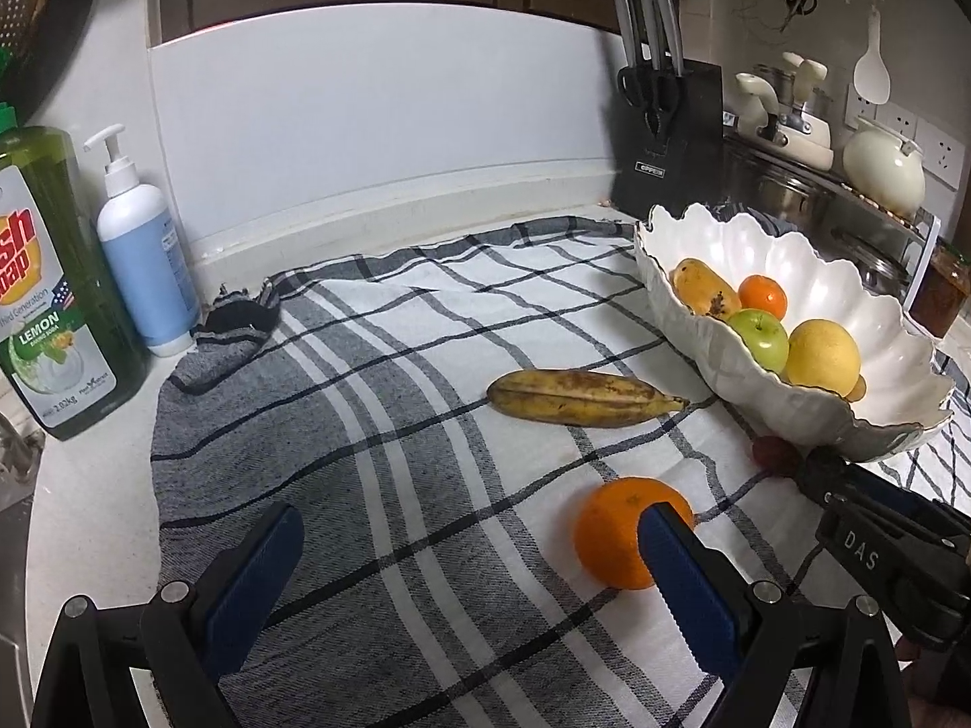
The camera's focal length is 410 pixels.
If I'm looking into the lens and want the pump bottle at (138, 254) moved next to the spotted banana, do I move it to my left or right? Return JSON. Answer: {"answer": "left"}
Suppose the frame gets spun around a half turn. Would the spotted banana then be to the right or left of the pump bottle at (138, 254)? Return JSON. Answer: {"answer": "left"}
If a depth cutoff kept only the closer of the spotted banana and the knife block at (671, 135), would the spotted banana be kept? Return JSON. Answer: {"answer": "yes"}
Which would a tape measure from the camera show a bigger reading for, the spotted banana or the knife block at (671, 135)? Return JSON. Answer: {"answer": "the knife block"}
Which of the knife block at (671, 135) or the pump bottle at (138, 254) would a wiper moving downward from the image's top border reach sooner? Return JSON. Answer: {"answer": "the knife block"}
